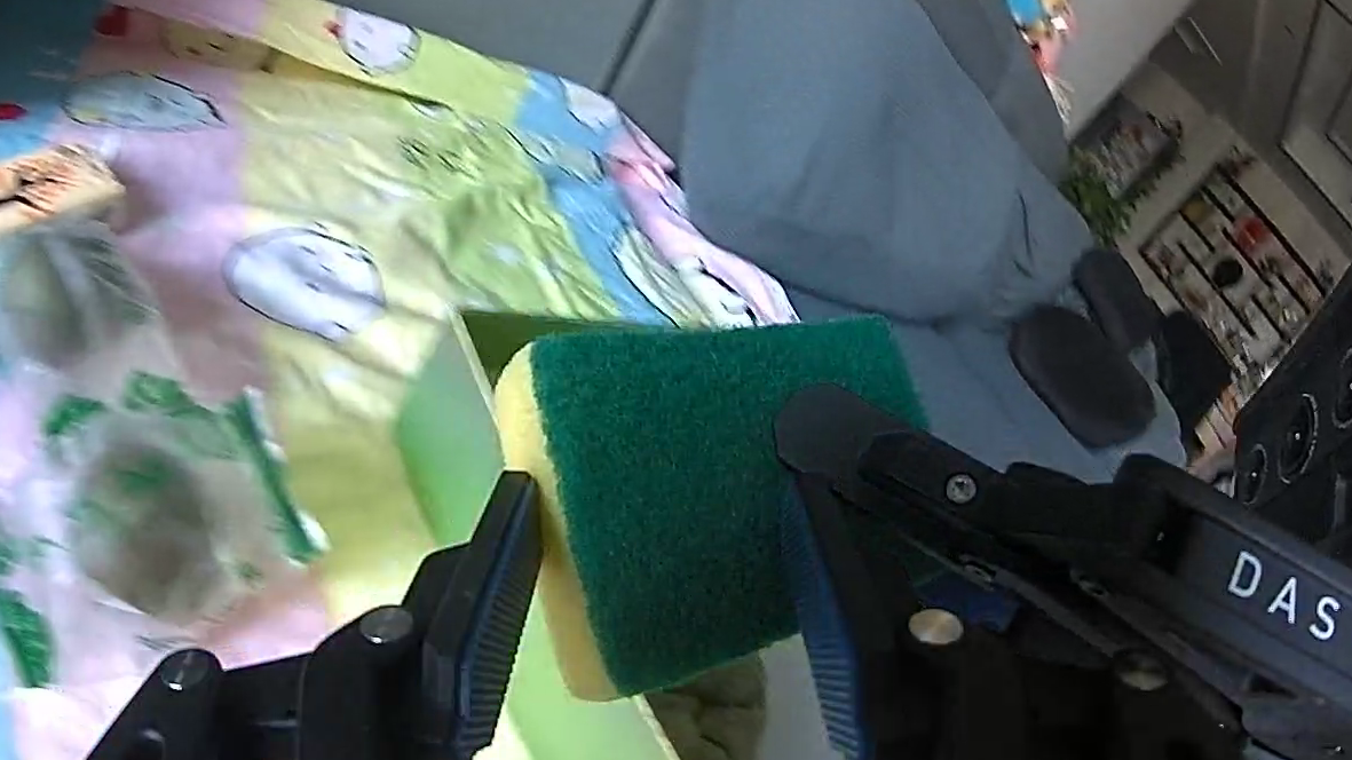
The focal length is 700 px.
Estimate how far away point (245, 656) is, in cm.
17.3
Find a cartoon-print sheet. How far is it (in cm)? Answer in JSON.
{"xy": [332, 176], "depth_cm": 38.4}
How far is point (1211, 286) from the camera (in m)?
3.619
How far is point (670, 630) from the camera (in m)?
0.104
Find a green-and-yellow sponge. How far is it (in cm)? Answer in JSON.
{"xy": [645, 435], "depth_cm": 11.4}
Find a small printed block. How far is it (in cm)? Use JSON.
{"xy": [85, 176], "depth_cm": 22.8}
